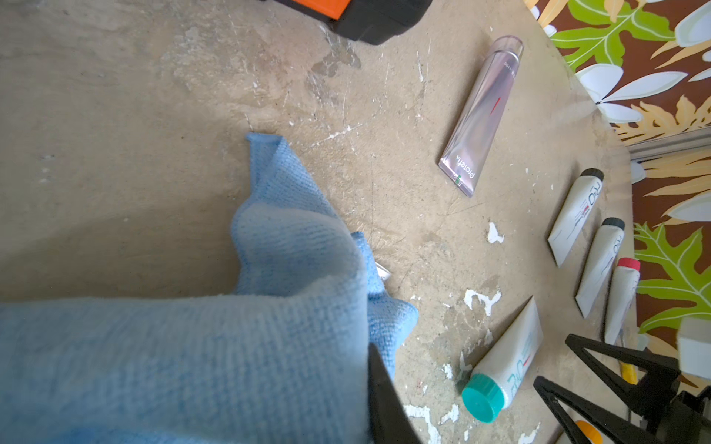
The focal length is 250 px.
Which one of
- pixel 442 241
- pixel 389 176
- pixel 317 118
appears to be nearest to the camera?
pixel 317 118

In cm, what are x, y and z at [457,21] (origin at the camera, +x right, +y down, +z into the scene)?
(11.1, -19.5, 26.2)

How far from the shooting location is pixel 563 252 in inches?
13.27

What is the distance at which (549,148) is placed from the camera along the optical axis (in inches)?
14.04

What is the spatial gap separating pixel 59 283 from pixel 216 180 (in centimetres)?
7.2

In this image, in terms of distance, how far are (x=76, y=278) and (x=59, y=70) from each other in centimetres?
8.4

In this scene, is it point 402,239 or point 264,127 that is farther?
point 402,239

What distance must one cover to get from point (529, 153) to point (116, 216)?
0.405 m

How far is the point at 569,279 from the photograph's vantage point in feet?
1.176

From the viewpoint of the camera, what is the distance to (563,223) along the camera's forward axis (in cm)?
33.4

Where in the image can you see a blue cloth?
(269, 268)

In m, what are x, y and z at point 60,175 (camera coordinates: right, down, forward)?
(-0.123, -0.017, 0.104)

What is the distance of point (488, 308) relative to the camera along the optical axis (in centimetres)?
25.3

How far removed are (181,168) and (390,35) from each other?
157mm

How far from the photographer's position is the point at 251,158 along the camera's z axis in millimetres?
143

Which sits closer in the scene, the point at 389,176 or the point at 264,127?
the point at 264,127

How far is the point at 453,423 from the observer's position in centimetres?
21.5

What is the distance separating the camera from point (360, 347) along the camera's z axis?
7.5 centimetres
